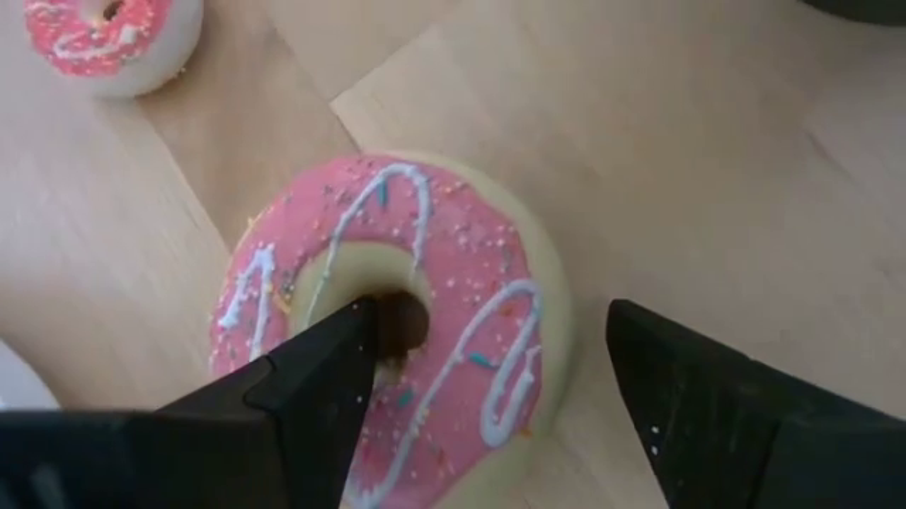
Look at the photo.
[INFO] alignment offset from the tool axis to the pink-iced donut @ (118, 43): 10.3 cm left, then 6.7 cm up.
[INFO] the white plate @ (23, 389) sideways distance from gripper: 12.7 cm left.
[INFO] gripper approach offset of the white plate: 0.6 cm.
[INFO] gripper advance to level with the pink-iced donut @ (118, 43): 4.2 cm.
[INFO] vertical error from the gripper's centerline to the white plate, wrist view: 2.2 cm down.
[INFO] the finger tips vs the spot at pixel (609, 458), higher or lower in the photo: Higher.
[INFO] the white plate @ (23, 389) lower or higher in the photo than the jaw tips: Lower.
